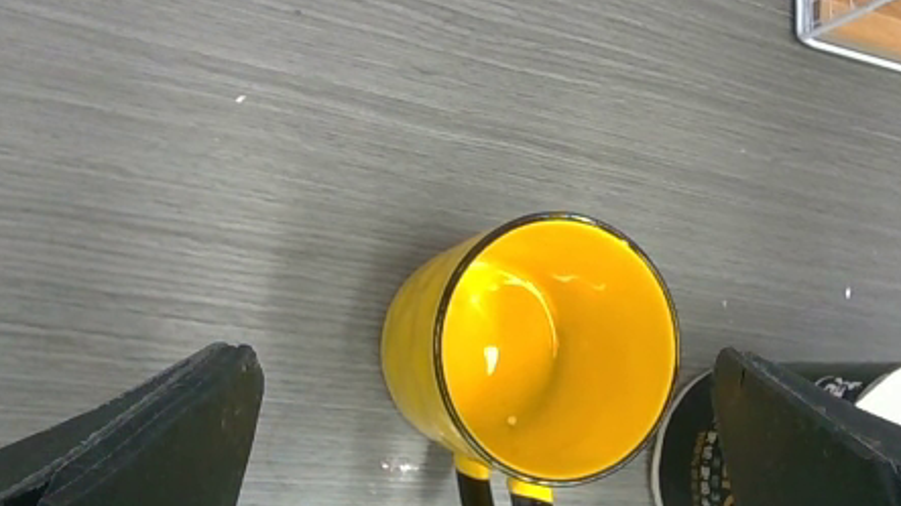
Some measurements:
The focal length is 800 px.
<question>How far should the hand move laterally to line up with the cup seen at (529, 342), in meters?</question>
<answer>It comes to 0.016 m to the right.</answer>
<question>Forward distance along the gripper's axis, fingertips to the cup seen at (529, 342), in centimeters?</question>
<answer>Around 11.1 cm forward.</answer>
